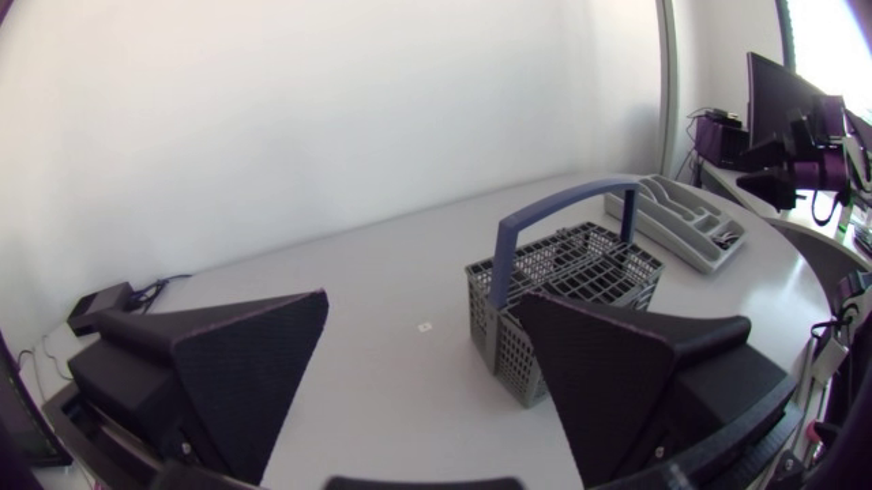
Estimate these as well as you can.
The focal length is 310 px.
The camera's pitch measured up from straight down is 59°.
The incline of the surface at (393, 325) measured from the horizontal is 0°.
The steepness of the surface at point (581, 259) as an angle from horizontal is 4°.
